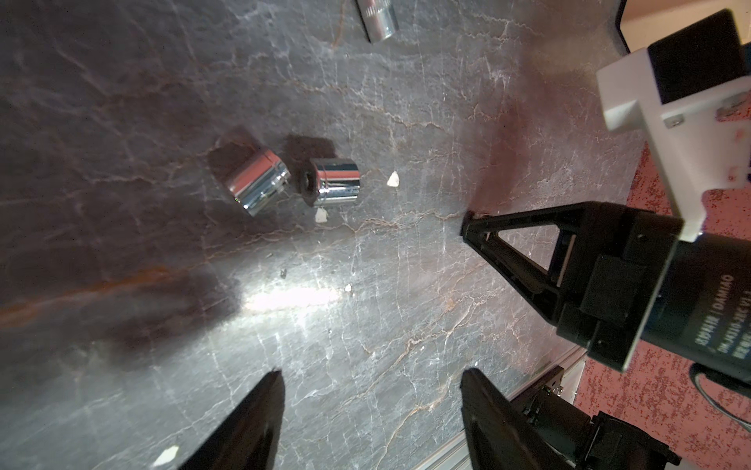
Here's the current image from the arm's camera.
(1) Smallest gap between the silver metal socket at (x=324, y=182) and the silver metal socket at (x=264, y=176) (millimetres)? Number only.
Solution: 10
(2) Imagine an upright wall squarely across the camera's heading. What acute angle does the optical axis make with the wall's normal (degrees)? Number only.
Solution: 50
